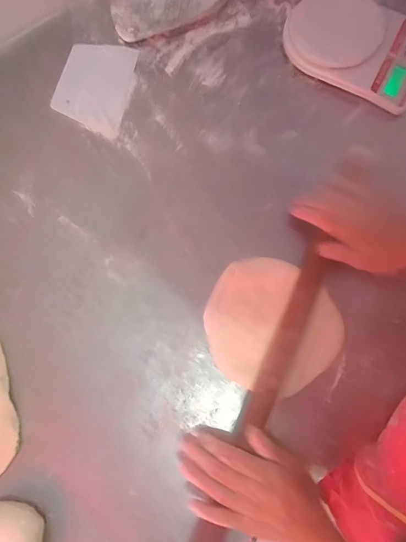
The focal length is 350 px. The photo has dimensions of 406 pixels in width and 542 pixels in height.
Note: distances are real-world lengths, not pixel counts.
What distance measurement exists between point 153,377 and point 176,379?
0.100 ft

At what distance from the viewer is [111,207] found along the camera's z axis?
507mm

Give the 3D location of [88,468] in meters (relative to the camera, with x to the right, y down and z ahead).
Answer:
(-0.142, 0.244, 0.439)

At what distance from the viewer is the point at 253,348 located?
456 millimetres

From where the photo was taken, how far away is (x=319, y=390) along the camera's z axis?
0.449 metres

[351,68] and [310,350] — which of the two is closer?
[310,350]

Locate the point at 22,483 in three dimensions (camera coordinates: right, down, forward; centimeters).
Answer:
(-21.7, 25.4, 42.5)

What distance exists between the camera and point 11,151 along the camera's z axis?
0.519 metres

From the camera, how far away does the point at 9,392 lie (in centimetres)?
45.0

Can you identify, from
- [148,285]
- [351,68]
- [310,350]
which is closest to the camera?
[310,350]

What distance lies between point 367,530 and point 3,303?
0.555 meters

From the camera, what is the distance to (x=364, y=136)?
1.734 feet

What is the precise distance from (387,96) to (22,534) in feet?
2.437

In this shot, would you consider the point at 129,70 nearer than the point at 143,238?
No

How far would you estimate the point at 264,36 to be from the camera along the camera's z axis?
22.59 inches

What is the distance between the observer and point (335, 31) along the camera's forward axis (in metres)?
0.522

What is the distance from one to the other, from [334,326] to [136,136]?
388 mm

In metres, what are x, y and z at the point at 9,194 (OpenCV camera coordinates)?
(-0.279, -0.111, 0.511)

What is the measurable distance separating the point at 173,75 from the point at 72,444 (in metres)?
0.548

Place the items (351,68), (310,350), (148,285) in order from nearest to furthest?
(310,350), (148,285), (351,68)

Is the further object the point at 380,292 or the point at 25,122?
the point at 25,122

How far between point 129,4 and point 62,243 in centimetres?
40.0

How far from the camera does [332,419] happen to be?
0.440 metres
